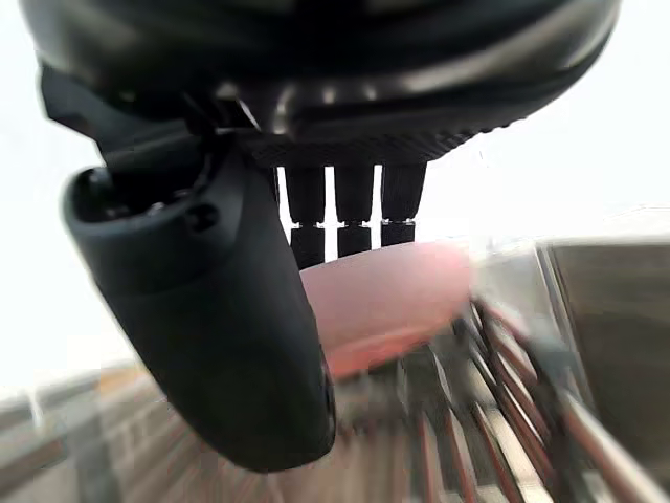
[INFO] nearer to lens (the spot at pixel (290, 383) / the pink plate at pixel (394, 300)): The spot at pixel (290, 383).
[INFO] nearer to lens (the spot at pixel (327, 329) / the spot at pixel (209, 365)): The spot at pixel (209, 365).
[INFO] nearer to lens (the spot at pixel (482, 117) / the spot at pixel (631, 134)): The spot at pixel (482, 117).
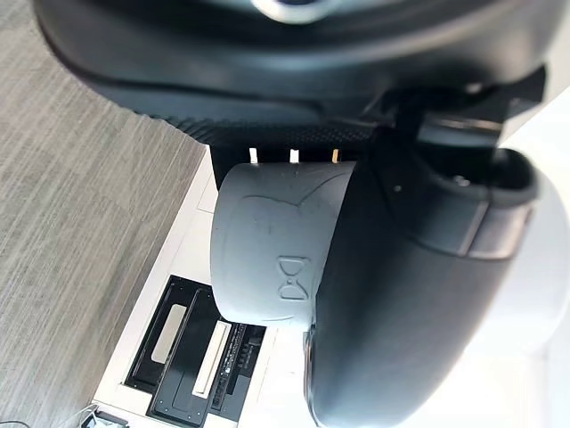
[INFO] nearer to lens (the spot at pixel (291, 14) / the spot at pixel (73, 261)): The spot at pixel (291, 14).
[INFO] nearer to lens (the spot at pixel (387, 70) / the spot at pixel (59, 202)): The spot at pixel (387, 70).
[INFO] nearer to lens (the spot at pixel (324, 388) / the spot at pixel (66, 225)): The spot at pixel (324, 388).
